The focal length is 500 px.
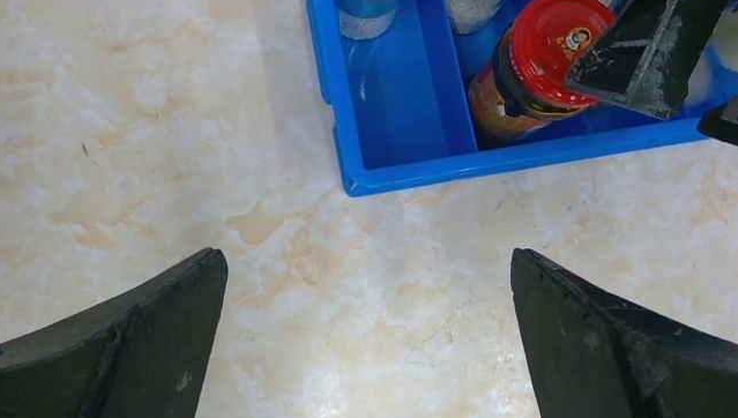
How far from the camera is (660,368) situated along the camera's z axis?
7.5 centimetres

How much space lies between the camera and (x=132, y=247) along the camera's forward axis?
357mm

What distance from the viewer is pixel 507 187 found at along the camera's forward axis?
1.318 ft

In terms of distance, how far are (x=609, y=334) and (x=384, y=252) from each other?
0.29 m

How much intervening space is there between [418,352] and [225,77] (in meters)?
0.26

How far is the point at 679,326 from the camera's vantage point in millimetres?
89

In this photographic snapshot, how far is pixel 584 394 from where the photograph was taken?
101 mm

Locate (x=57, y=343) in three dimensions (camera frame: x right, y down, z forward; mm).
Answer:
(-48, 21, 77)

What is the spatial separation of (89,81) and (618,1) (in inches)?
15.54

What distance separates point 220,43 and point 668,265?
0.41 metres

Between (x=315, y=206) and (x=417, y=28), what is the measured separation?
0.547ft

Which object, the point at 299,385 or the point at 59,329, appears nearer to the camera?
the point at 59,329

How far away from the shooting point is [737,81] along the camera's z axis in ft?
1.17

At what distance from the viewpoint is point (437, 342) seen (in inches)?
14.98

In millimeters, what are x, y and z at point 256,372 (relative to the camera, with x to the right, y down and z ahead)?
(-80, 117, 360)

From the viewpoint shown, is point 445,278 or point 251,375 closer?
point 251,375

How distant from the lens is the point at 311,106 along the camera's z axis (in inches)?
15.20

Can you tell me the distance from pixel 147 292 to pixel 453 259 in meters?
0.31

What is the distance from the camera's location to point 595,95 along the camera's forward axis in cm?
21.2

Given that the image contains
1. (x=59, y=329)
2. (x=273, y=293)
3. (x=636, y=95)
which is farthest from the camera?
(x=273, y=293)

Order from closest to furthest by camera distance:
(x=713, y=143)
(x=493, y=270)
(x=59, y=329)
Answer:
1. (x=59, y=329)
2. (x=493, y=270)
3. (x=713, y=143)

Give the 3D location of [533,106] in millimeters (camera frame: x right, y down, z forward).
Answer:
(94, -59, 284)
